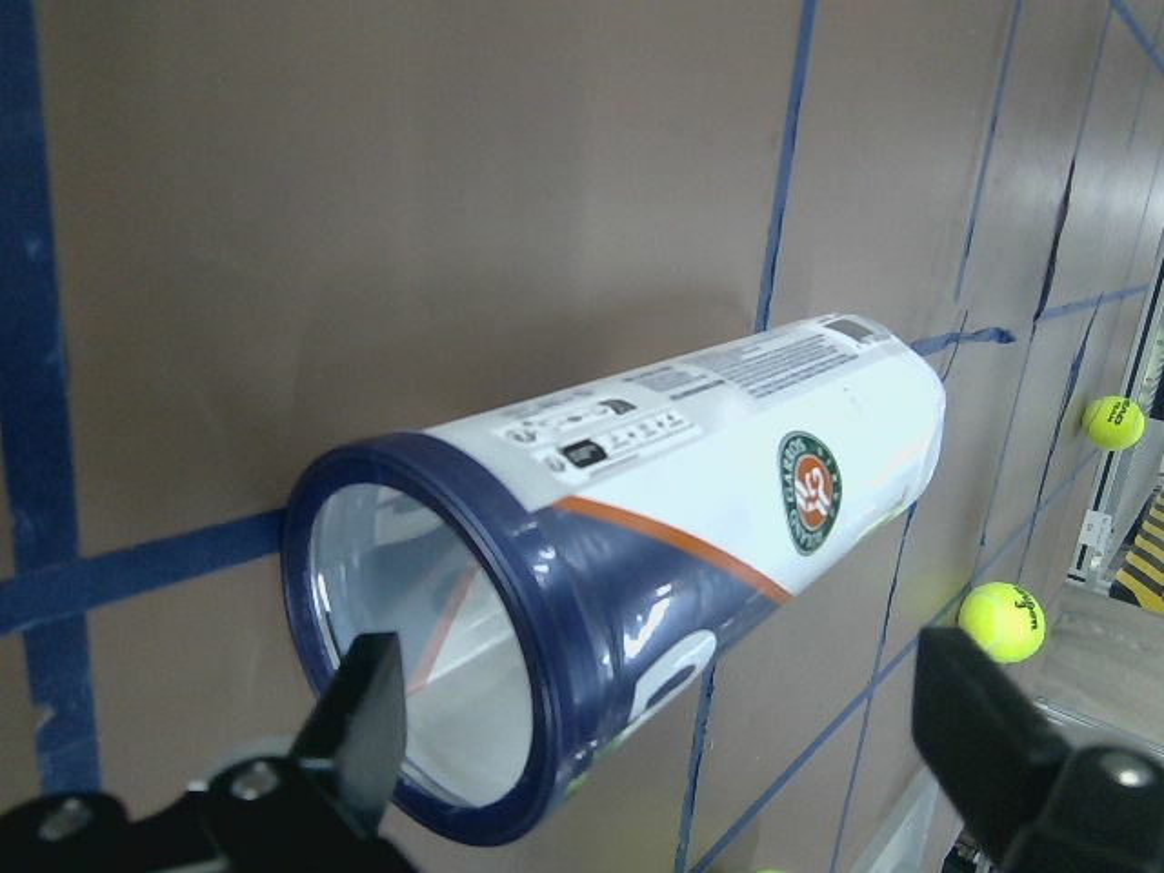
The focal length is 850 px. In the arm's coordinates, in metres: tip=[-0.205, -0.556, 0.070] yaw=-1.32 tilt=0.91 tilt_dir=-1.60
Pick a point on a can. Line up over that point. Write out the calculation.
Can: pixel (564, 550)
Spot straight below the gripper: (658, 639)
Error right in the image ≈ -0.015 m
Error up in the image ≈ 0.023 m
Image right, in the arm's axes = (cos(yaw), sin(yaw)) = (cos(-1.32), sin(-1.32)) = (0.248, -0.969)
Image up, in the arm's axes = (-sin(yaw), cos(yaw)) = (0.969, 0.248)
Move = error right × image right + error up × image up = -0.015 × (0.248, -0.969) + 0.023 × (0.969, 0.248) = (0.019, 0.020) m
Goal = tip + move = (-0.205, -0.556) + (0.019, 0.020) = (-0.186, -0.536) m
Distance to move = √(0.019² + 0.020²) = 0.028 m
Lined up before moving (within 0.02 m)? 0.028 ≥ 0.02, so no
